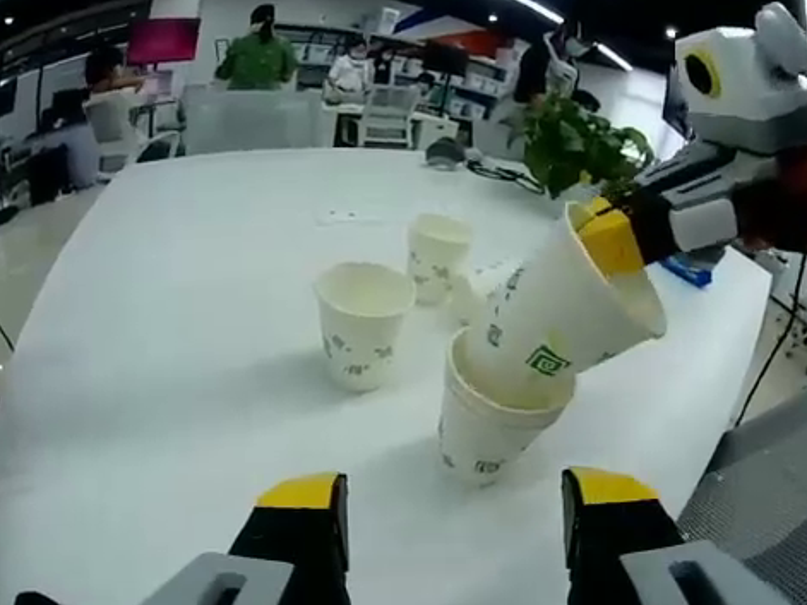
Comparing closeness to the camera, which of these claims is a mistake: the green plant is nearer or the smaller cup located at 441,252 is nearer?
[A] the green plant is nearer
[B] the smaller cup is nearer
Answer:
A
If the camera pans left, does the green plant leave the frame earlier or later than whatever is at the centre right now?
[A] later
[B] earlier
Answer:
B
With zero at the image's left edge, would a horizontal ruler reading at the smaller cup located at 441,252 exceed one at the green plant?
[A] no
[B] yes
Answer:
A
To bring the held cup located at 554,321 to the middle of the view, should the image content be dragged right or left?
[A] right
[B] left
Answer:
B
